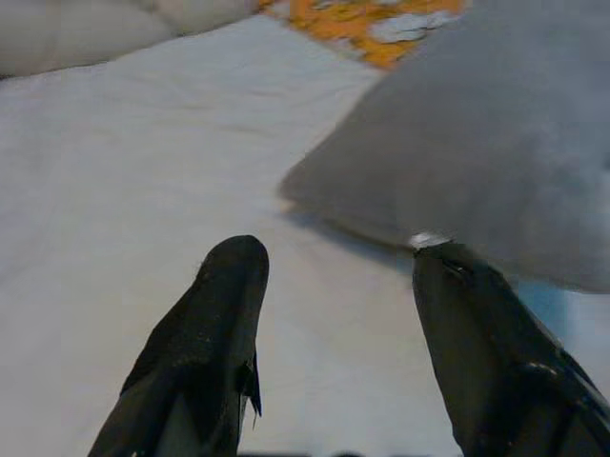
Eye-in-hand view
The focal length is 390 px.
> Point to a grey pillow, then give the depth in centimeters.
(477,153), 27cm
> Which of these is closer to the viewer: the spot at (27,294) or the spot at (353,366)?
the spot at (353,366)
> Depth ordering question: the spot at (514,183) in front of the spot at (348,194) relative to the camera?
yes
